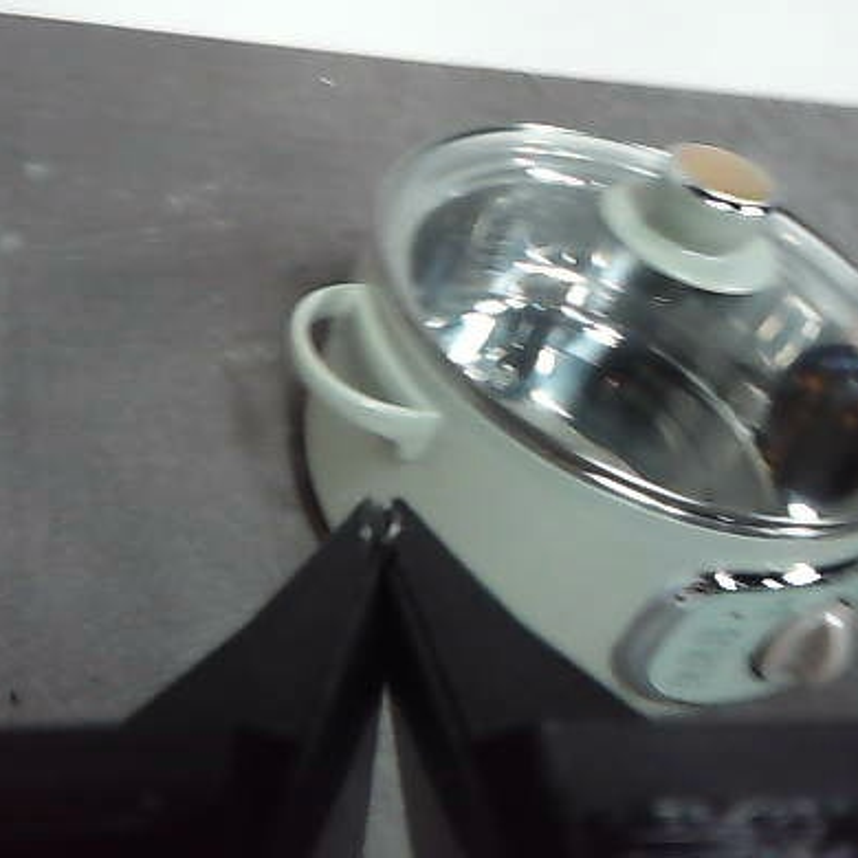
Jaw opening for the round knob @ x=812, y=647 (centimeters)?
Answer: approximately 3.4 cm
Work out how far the pot is from the camera's viewpoint. Answer in centimeters.
Answer: approximately 50.5 cm
Estimate the distance that separates the round knob @ x=812, y=647 and the pot @ x=656, y=412. Answer in centimeters.
Answer: approximately 17.6 cm
